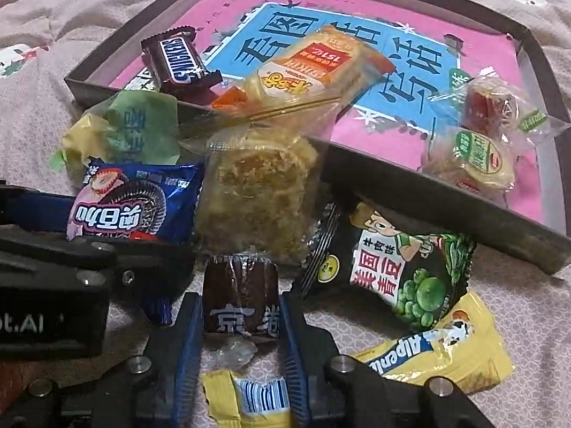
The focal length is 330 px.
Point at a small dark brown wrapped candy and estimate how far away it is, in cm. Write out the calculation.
Location: (243, 298)
Edges: (239, 336), (241, 255)
Apparent span = √((241 − 239)² + (336 − 255)²) = 81 px
Real span ≈ 2.8 cm
Distance = focal length × real span / apparent span = 330 × 2.8 / 81 = 11.4 cm
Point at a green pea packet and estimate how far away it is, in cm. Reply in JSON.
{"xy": [401, 266], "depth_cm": 11.0}
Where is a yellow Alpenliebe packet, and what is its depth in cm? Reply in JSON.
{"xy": [439, 357], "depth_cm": 8.6}
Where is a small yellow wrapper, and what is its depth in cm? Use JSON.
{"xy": [251, 426], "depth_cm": 8.9}
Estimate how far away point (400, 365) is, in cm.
8.9
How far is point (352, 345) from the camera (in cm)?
11.4
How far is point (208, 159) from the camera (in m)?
0.123
